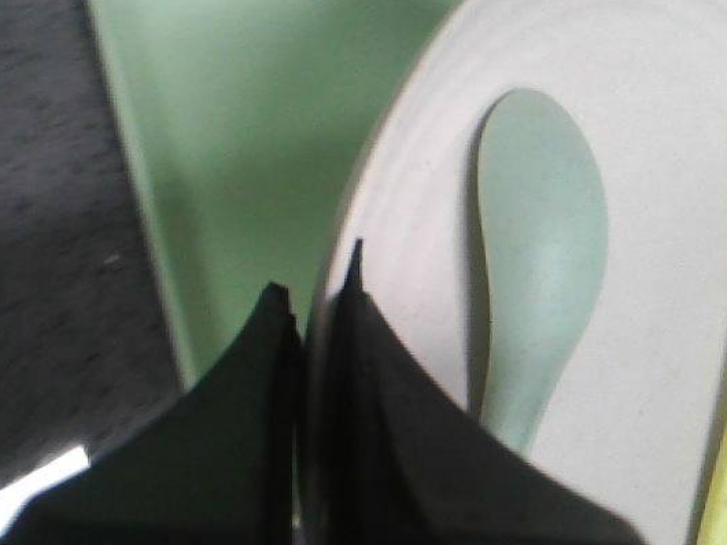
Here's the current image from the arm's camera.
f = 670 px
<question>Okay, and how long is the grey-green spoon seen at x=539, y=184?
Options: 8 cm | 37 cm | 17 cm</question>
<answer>8 cm</answer>
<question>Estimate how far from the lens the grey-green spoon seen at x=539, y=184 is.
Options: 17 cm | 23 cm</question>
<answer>17 cm</answer>
